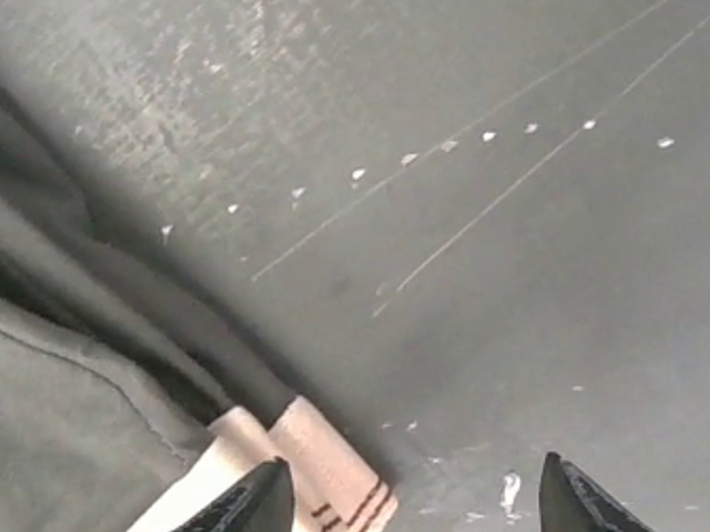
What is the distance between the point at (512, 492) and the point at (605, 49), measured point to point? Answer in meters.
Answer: 0.101 meters
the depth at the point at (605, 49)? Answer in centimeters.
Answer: 16.3 centimeters
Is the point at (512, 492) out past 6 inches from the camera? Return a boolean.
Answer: true
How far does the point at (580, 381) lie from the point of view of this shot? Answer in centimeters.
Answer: 18.2 centimeters
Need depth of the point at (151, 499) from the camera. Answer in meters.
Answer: 0.169 meters
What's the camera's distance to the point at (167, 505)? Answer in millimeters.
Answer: 165 millimeters
